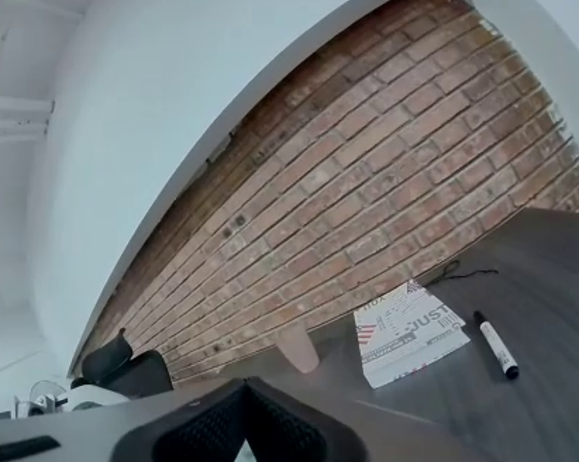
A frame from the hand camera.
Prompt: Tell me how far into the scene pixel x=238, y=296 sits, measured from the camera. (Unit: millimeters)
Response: The depth is 739 mm.

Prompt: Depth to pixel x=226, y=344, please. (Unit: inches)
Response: It's 30.9 in away.

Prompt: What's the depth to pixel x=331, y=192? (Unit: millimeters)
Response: Approximately 614 mm.

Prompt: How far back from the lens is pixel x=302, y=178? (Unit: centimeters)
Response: Close to 63.4 cm.

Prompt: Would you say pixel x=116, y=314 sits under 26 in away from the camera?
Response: Nope.

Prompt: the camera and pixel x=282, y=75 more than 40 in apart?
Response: Nope.

